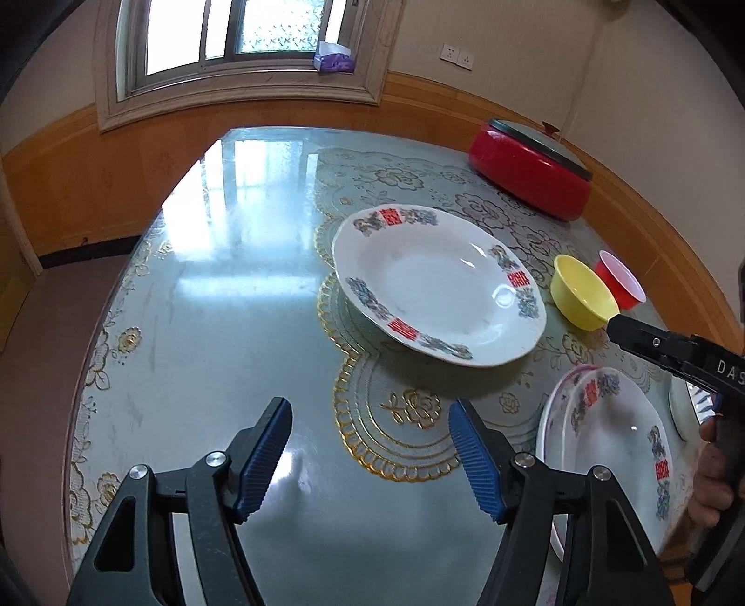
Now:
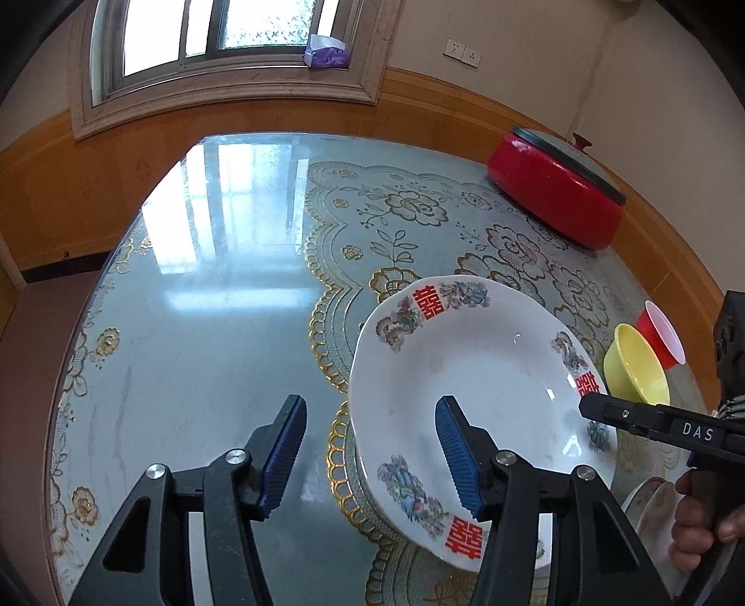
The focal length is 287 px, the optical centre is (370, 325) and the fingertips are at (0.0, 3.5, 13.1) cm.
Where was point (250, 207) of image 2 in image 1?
[263, 199]
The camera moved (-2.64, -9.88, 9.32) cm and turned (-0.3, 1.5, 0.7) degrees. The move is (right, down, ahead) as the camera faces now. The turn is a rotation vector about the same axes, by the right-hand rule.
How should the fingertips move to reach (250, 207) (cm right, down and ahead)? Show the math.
Same point in image 1: (263, 199)
Lens distortion: too large to triangulate
Depth ~ 28.0 cm
Right of the camera ~ -13.5 cm
Down from the camera ~ -13.1 cm
From the fingertips = (right, down, depth) - fingertips = (-13.5, -13.1, 28.0) - (0.0, 3.5, 13.1) = (-13.5, -16.6, 14.9) cm
Would the fingertips close on that exact spot? no
